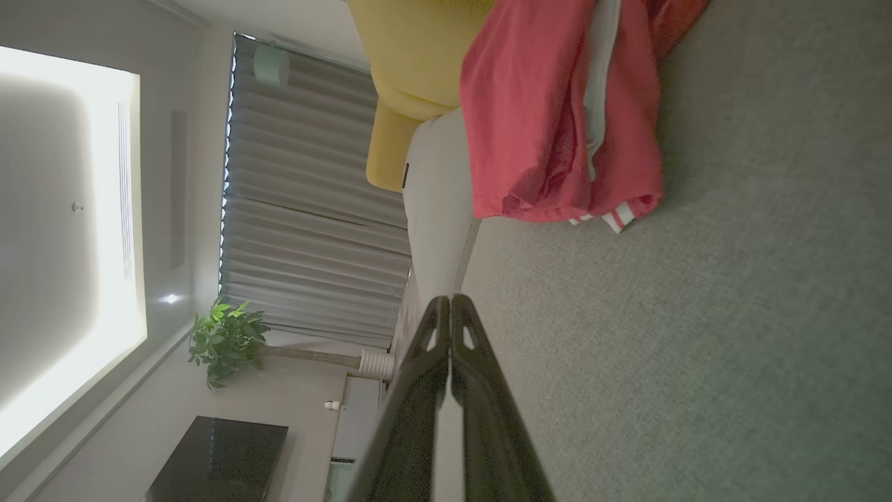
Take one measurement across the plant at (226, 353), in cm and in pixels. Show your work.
Real span ≈ 76.2 cm
Edge pixels: (220, 387), (234, 308)
Apparent span = √((234 - 220)² + (387 - 308)²) = 80 px
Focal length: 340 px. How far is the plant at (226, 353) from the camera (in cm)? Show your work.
Depth = focal length × real span / apparent span = 340 × 76.2 / 80 = 323.9 cm
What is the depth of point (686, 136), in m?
0.149
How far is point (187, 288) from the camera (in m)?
3.834
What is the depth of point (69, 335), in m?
2.519
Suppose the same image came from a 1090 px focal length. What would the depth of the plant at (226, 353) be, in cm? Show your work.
Depth = focal length × real span / apparent span = 1090 × 76.2 / 80 = 1038.2 cm
